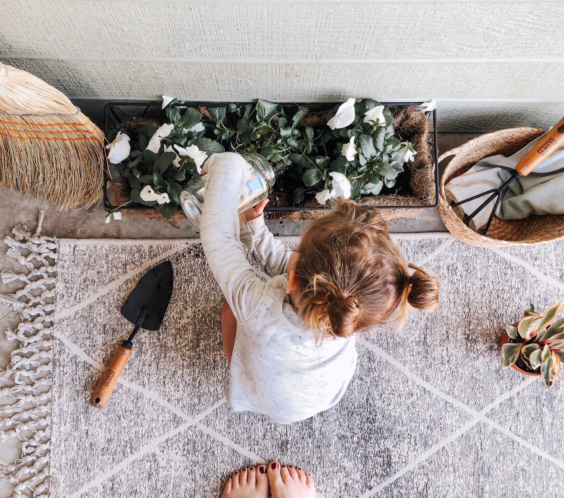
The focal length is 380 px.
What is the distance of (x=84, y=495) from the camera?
1096 millimetres

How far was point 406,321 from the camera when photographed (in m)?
1.13

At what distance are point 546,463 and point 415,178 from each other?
971 mm

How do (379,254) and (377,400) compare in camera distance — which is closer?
(379,254)

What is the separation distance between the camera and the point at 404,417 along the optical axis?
3.79 feet

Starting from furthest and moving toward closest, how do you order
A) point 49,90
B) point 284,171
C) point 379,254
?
point 284,171 → point 49,90 → point 379,254

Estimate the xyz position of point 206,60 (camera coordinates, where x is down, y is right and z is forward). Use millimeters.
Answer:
(-423, -168, 844)

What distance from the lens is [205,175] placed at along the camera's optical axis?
809 millimetres

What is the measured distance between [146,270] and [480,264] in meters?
1.05

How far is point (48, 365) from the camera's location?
112 cm

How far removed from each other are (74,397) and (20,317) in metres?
0.29

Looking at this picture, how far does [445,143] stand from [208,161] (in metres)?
0.86

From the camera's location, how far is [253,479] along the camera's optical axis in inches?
43.5

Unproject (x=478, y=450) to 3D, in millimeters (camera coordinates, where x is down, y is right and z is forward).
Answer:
(618, 601, 1154)

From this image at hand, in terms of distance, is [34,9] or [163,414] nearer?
[34,9]

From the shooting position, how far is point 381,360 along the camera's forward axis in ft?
3.83

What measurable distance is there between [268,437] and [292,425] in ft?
0.27

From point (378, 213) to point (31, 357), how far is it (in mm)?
1073

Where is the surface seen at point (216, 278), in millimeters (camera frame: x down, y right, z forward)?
(57, -126, 725)

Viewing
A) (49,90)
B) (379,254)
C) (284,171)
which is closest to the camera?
(379,254)

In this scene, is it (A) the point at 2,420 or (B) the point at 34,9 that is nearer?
(B) the point at 34,9

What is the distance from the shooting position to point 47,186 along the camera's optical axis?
3.45 ft

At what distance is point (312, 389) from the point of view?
841mm
